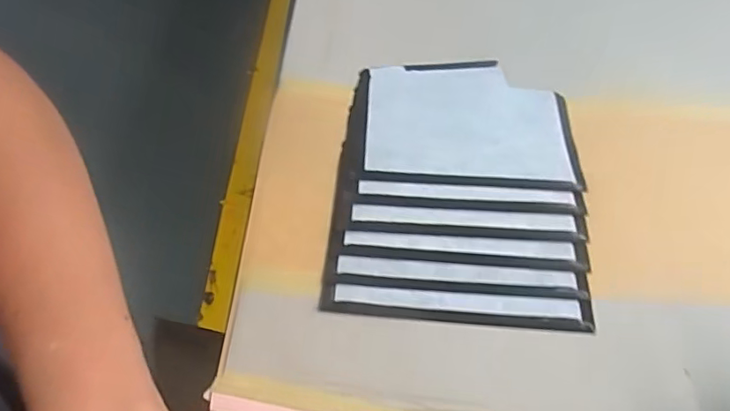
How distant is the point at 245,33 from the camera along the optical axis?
2412mm

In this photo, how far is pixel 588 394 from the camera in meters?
0.317

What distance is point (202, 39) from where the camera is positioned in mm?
2467

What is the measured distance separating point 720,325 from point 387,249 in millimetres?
211

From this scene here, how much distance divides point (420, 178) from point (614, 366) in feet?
0.571

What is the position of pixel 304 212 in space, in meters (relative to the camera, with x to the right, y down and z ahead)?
(-0.043, 0.005, 0.384)

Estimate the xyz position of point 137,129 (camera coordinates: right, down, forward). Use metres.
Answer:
(-1.144, -0.384, 2.738)

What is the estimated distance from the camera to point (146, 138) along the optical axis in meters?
2.699

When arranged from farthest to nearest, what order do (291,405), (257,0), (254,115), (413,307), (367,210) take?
(257,0), (254,115), (367,210), (413,307), (291,405)

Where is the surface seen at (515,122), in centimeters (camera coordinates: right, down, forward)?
(11.9, -6.6, 43.1)

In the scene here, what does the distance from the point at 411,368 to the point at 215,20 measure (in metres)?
2.381

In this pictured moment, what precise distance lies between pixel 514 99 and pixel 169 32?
240.2 cm

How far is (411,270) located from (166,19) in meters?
2.481

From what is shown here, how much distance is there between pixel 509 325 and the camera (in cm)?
34.0

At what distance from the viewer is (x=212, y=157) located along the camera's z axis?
7.941 feet

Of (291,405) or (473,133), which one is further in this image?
(473,133)

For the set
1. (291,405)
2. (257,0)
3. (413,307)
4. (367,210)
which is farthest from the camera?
(257,0)

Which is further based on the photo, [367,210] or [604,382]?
[367,210]

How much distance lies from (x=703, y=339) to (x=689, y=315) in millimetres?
16

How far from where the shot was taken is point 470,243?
1.207ft

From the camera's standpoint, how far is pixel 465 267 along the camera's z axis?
1.175ft

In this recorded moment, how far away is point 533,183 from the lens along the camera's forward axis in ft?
1.290

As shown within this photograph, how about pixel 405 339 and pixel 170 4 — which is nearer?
pixel 405 339
